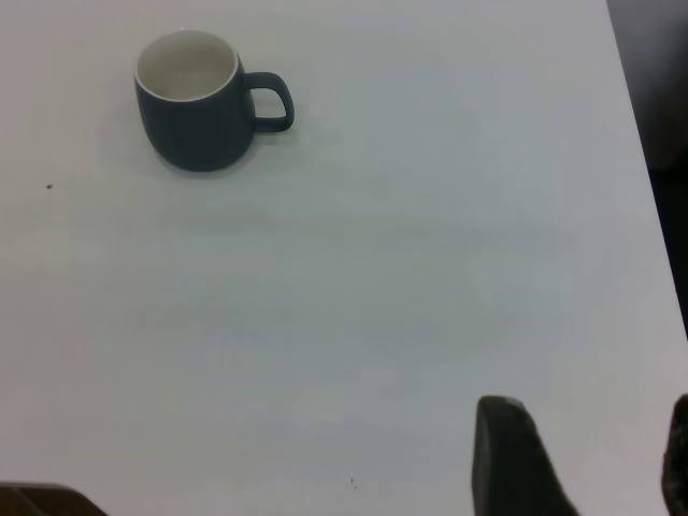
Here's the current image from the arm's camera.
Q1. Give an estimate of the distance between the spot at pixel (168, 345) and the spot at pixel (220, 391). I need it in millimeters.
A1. Looks like 56 mm.

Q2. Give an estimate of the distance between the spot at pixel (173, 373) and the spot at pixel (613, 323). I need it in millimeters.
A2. Looks like 337 mm.

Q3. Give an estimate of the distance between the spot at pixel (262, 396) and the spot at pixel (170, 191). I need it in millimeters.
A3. Looks like 201 mm.

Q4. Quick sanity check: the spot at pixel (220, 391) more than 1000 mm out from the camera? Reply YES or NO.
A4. NO

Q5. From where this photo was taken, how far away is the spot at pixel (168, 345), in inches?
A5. 19.5 in, roughly.

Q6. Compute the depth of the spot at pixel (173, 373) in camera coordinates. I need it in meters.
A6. 0.485 m from the camera.

